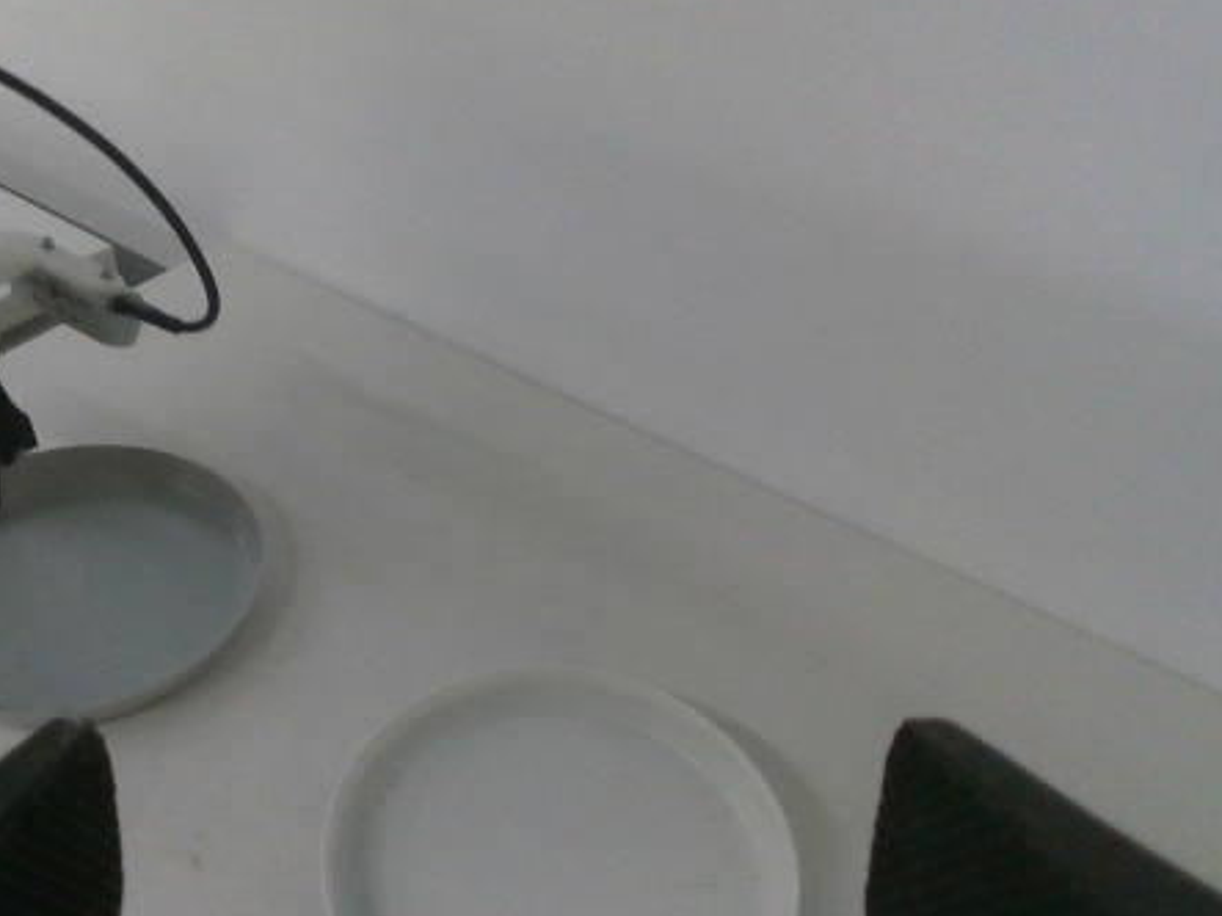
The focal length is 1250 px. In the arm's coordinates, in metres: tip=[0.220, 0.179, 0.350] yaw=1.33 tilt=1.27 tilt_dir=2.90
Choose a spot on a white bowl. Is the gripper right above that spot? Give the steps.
White bowl: pixel (561, 829)
Spot straight below the gripper: below the image
Error right in the image ≈ 0.045 m
Error up in the image ≈ 0.256 m
Image right, in the arm's axes = (cos(yaw), sin(yaw)) = (cos(1.33), sin(1.33)) = (0.238, 0.971)
Image up, in the arm's axes = (-sin(yaw), cos(yaw)) = (-0.971, 0.238)
Move = error right × image right + error up × image up = 0.045 × (0.238, 0.971) + 0.256 × (-0.971, 0.238) = (-0.238, 0.105) m
Target = tip + move = (0.220, 0.179) + (-0.238, 0.105) = (-0.018, 0.284) m
Distance to move = √((-0.238)² + 0.105²) = 0.260 m
Lined up (within 0.02 m)? 0.260 ≥ 0.02, so no
